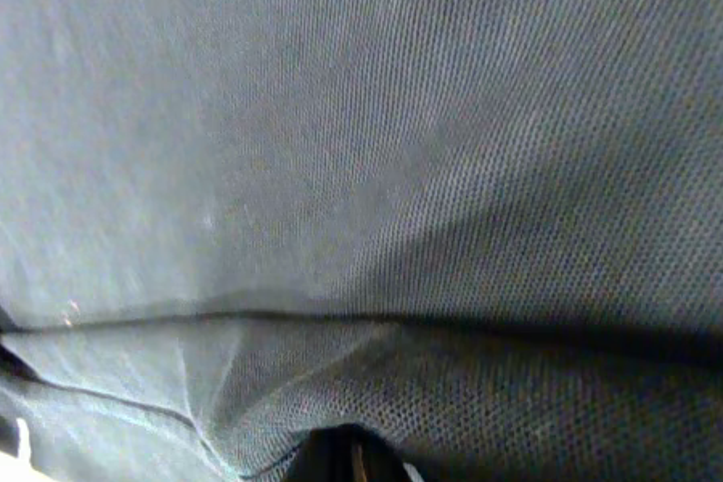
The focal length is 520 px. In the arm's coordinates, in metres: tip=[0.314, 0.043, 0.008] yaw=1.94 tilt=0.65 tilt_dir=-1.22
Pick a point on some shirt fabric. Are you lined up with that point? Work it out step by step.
Shirt fabric: pixel (479, 206)
Going straight down, the gripper lands at: (398, 392)
Gap right in the picture ≈ 0.014 m
Gap up in the picture ≈ 0.044 m
Picture right, in the arm's axes = (cos(yaw), sin(yaw)) = (cos(1.94), sin(1.94)) = (-0.361, 0.933)
Picture up, in the arm's axes = (-sin(yaw), cos(yaw)) = (-0.933, -0.361)
Move = gap right × picture right + gap up × picture up = 0.014 × (-0.361, 0.933) + 0.044 × (-0.933, -0.361) = (-0.046, -0.003) m
Target = tip + move = (0.314, 0.043) + (-0.046, -0.003) = (0.268, 0.040) m
Length of the move = √((-0.046)² + (-0.003)²) = 0.046 m
Lined up (within 0.02 m)? 0.046 ≥ 0.02, so no
